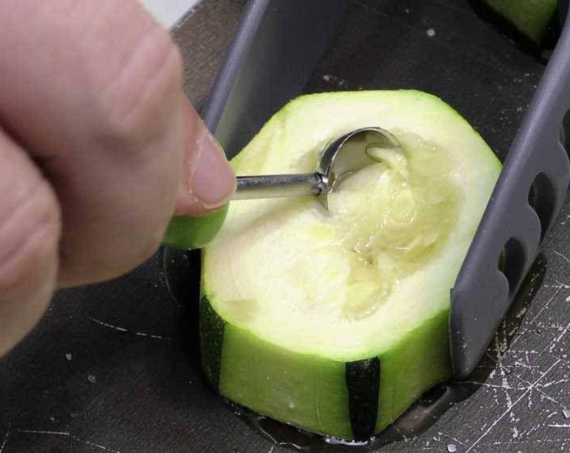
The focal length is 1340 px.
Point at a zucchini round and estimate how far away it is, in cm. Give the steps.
Pixel: (345, 264)
Edges: (274, 415), (425, 93)
Apparent size = √((425 - 274)² + (415 - 93)²) = 356 px
Real size ≈ 6.8 cm
Distance from the camera = focal length · real size / apparent size = 1340 · 6.8 / 356 = 25.6 cm
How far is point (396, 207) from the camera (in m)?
0.260
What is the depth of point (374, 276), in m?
0.254
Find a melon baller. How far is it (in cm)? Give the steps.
Pixel: (326, 169)
Edges: (232, 199), (395, 137)
Apparent size = √((395 - 232)² + (199 - 137)²) = 174 px
Real size ≈ 3.4 cm
Distance from the camera = focal length · real size / apparent size = 1340 · 3.4 / 174 = 26.2 cm
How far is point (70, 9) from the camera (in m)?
0.163
